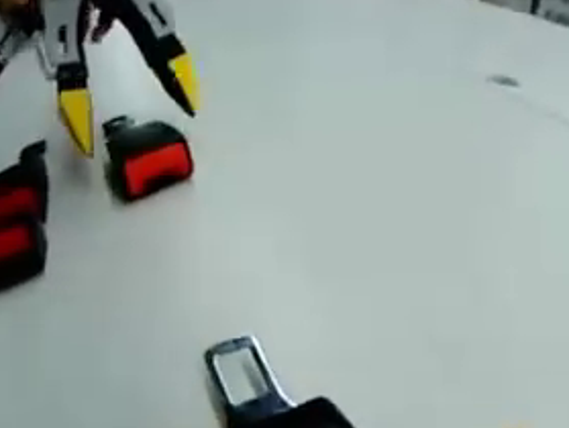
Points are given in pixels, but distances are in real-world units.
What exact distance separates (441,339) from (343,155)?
0.163m

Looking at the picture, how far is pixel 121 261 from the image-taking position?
0.224 m

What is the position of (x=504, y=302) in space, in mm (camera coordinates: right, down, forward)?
(104, 41, 182)

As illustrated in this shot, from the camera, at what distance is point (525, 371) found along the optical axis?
0.493ft

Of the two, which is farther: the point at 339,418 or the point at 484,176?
the point at 484,176

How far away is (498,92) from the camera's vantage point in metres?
0.407

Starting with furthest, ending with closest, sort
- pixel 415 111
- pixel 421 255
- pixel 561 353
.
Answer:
1. pixel 415 111
2. pixel 421 255
3. pixel 561 353

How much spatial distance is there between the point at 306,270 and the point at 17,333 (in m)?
0.155

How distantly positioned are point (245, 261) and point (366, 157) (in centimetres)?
12.7

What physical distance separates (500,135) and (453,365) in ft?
0.775

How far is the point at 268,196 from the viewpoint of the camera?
26.3 cm

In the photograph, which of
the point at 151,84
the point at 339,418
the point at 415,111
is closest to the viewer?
the point at 339,418

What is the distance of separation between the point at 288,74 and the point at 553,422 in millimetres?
416

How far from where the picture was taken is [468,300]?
0.185 meters

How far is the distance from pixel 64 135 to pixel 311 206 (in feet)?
0.912

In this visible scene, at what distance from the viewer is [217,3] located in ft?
3.247

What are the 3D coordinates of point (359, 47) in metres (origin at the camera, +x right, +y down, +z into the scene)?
(0.097, -0.225, 0.545)

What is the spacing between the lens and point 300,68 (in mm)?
475

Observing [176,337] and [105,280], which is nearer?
[176,337]

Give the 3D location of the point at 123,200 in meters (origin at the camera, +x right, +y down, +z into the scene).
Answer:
(-0.107, -0.010, 0.273)

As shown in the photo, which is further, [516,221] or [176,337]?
[516,221]

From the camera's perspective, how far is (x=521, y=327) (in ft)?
0.555

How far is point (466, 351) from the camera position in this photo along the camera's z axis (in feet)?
0.533
